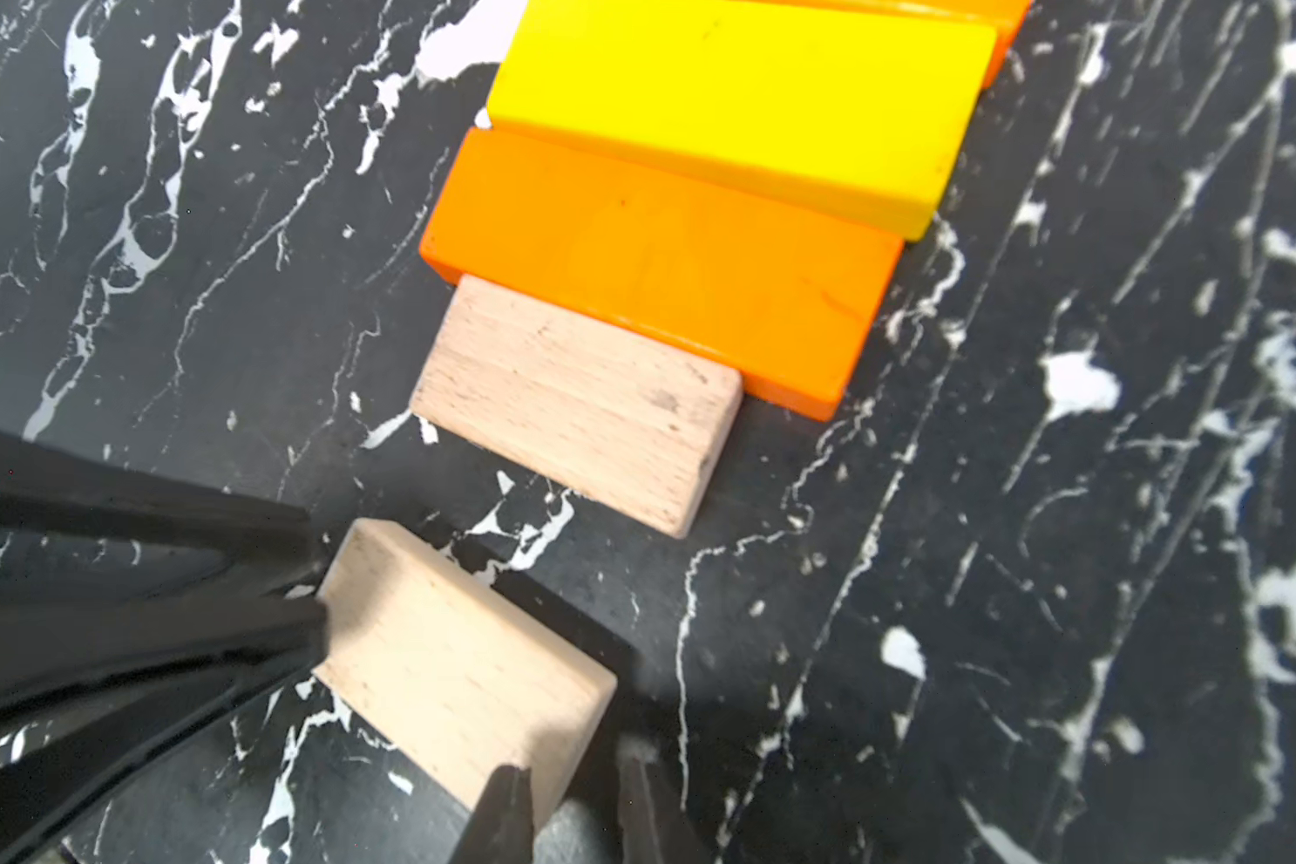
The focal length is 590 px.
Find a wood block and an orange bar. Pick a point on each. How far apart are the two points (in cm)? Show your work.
Wood block: pixel (461, 678), depth ≈ 10.2 cm
Orange bar: pixel (746, 279), depth ≈ 10.4 cm
Gap in the image plane ≈ 8.3 cm
Depth gap = 10.4 - 10.2 = 0.2 cm
Straight-line distance = √(gap in the image plane² + depth gap²) = √(8.3² + 0.2²) = 8.3 cm
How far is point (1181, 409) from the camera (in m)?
0.094
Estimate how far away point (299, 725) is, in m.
0.131
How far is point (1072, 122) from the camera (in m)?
0.106
